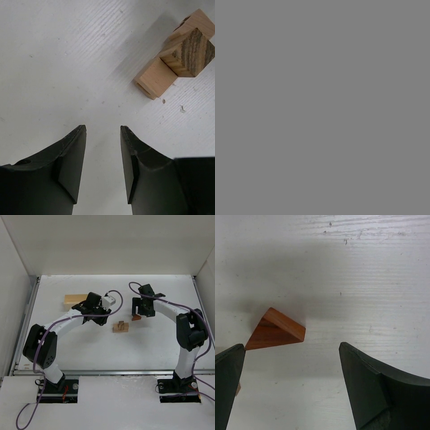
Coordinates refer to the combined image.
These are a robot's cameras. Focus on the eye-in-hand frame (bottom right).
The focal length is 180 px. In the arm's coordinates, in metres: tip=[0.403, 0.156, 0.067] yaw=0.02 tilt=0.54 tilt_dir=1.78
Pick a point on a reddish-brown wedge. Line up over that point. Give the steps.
Reddish-brown wedge: pixel (275, 332)
Going straight down, the gripper lands at: (293, 342)
Gap right in the picture ≈ -0.015 m
Gap up in the picture ≈ 0.009 m
Picture right, in the arm's axes = (cos(yaw), sin(yaw)) = (cos(0.02), sin(0.02)) = (1.000, 0.020)
Picture up, in the arm's axes = (-sin(yaw), cos(yaw)) = (-0.020, 1.000)
Move = gap right × picture right + gap up × picture up = -0.015 × (1.000, 0.020) + 0.009 × (-0.020, 1.000) = (-0.015, 0.009) m
Target = tip + move = (0.403, 0.156) + (-0.015, 0.009) = (0.388, 0.165) m
Distance to move = √((-0.015)² + 0.009²) = 0.017 m
Lined up to begin with (within 0.02 m)? 0.017 < 0.02, so yes
